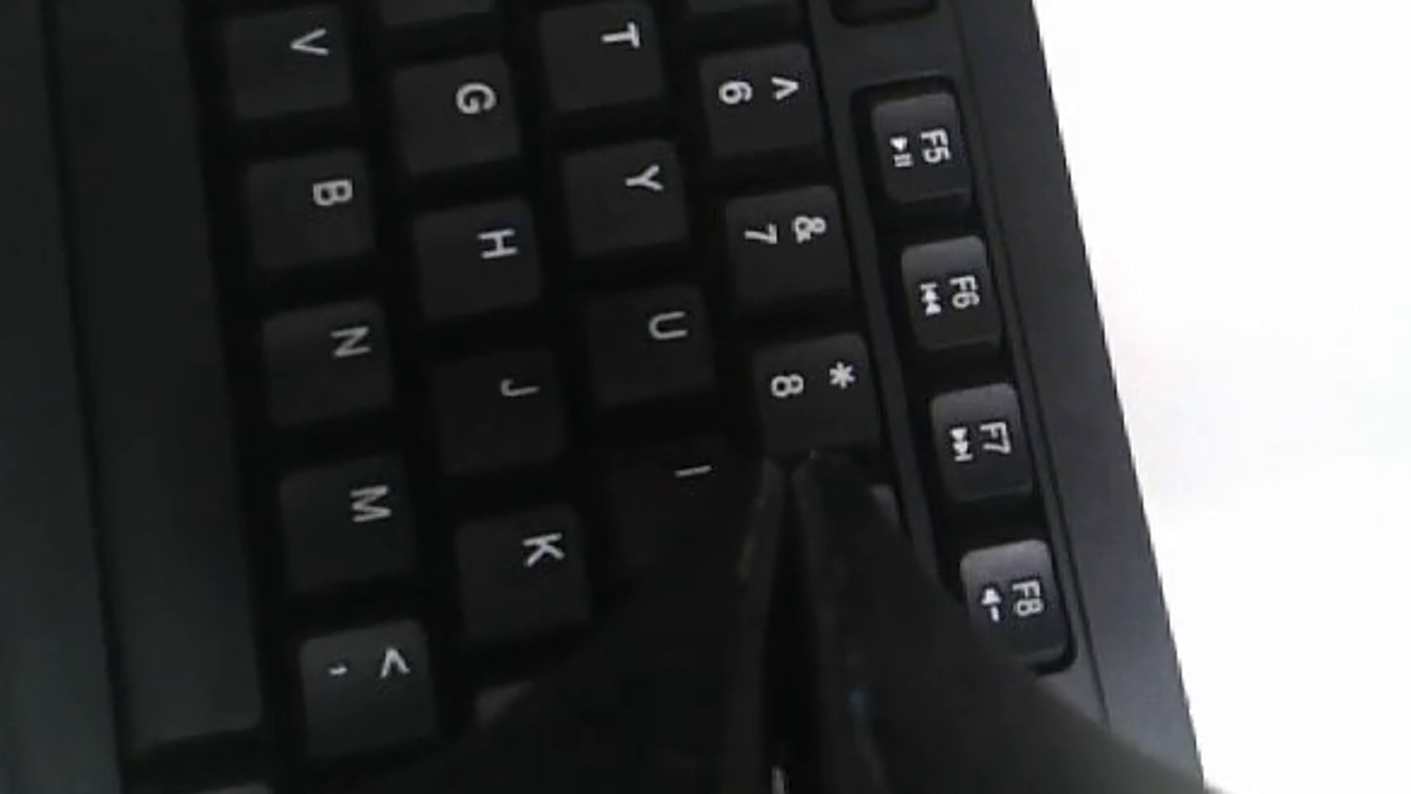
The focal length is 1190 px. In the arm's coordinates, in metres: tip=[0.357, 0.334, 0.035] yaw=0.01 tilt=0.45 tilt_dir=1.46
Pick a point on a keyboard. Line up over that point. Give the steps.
Keyboard: pixel (457, 102)
Where the gripper would land: (766, 565)
Error right in the image ≈ -0.040 m
Error up in the image ≈ 0.056 m
Image right, in the arm's axes = (cos(yaw), sin(yaw)) = (cos(0.01), sin(0.01)) = (1.000, 0.010)
Image up, in the arm's axes = (-sin(yaw), cos(yaw)) = (-0.010, 1.000)
Move = error right · image right + error up · image up = -0.040 · (1.000, 0.010) + 0.056 · (-0.010, 1.000) = (-0.041, 0.056) m
Goal = tip + move = (0.357, 0.334) + (-0.041, 0.056) = (0.316, 0.390) m
Length of the move = √((-0.041)² + 0.056²) = 0.069 m
Lined up to begin with (within 0.02 m)? 0.069 ≥ 0.02, so no
